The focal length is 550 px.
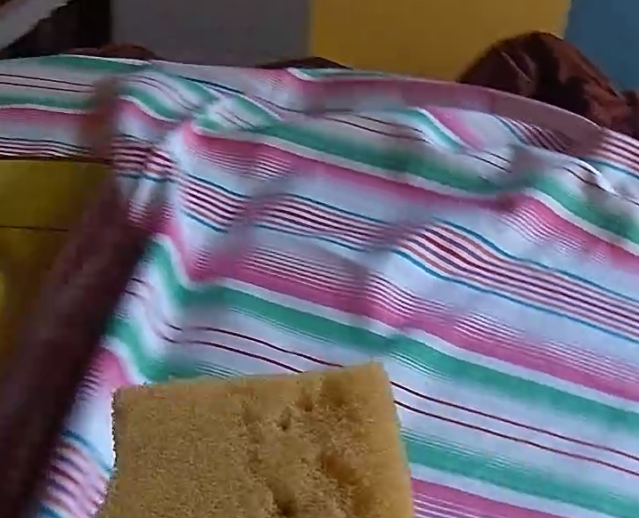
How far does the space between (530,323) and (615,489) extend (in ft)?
0.301

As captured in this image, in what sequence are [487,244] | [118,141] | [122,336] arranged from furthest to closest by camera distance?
[118,141], [487,244], [122,336]

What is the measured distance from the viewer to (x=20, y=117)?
38.5 cm

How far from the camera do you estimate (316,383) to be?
10.4 cm

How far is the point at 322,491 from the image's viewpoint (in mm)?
88

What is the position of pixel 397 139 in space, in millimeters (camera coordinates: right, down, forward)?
(49, -76, 334)

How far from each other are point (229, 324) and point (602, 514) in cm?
18.7

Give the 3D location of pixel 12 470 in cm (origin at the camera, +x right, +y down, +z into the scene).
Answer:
(-11.4, 7.4, 16.7)

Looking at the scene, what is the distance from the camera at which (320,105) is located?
0.442m

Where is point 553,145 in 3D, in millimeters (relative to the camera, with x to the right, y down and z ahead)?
(166, -87, 362)

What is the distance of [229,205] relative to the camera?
0.316 m

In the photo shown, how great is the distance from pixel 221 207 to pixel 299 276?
3.05 inches

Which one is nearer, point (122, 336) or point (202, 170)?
point (122, 336)

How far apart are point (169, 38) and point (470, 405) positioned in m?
0.876

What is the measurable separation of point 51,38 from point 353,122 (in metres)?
0.750

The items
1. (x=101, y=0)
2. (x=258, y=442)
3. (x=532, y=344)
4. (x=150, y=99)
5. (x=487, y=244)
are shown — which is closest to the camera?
(x=258, y=442)

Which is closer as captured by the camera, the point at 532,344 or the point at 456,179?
the point at 532,344

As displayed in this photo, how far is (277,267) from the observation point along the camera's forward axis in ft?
0.878

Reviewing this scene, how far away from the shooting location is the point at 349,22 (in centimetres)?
80.5

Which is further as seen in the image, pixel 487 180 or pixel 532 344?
pixel 487 180

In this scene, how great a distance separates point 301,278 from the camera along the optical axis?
264mm

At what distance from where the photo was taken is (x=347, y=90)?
44.9cm
